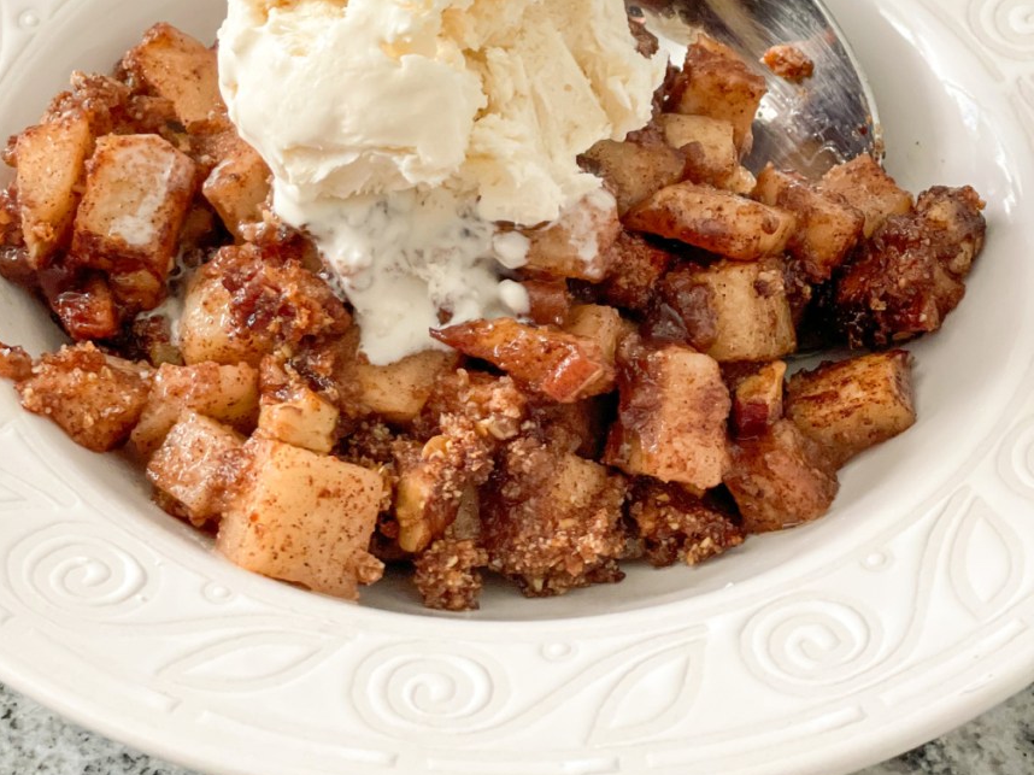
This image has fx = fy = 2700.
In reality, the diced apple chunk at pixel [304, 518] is 2.4 cm wide.
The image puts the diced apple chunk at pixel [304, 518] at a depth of 39.0 cm.
